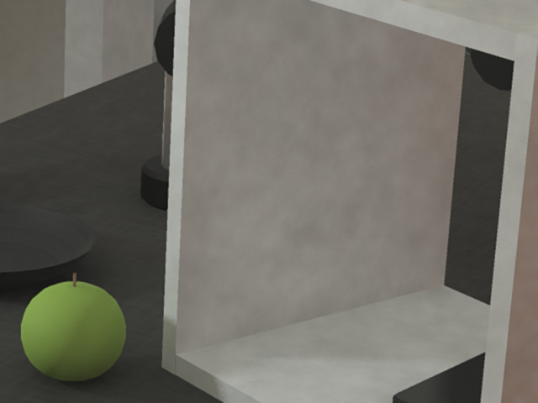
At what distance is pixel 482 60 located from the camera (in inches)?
63.46

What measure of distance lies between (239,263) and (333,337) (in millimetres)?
100

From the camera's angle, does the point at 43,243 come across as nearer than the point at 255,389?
No

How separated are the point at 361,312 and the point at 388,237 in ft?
0.219

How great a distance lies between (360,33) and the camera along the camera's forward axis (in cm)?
139.9

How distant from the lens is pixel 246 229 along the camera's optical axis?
4.527 ft

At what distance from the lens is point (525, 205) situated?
3.496ft

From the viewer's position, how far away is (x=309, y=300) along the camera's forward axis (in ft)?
4.739

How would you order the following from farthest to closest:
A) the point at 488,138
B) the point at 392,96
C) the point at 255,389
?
1. the point at 488,138
2. the point at 392,96
3. the point at 255,389

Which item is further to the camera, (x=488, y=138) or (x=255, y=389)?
(x=488, y=138)

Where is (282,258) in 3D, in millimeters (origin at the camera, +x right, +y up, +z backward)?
(10, -44, -1412)

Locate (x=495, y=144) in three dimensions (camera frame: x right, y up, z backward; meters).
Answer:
(0.255, 0.064, -2.029)

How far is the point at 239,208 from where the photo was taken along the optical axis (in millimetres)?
1369

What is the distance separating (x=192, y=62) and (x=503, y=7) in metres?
0.274

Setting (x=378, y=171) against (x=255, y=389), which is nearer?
(x=255, y=389)

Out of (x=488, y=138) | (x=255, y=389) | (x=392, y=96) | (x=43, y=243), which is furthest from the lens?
(x=488, y=138)

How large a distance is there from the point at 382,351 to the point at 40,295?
0.268 meters

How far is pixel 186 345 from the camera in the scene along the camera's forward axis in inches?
54.05

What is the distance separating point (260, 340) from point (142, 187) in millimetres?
395

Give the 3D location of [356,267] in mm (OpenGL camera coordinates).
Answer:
(71, -54, -1469)

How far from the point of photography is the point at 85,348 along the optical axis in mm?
1315

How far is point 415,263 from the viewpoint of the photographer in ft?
4.963

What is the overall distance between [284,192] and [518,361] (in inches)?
13.41
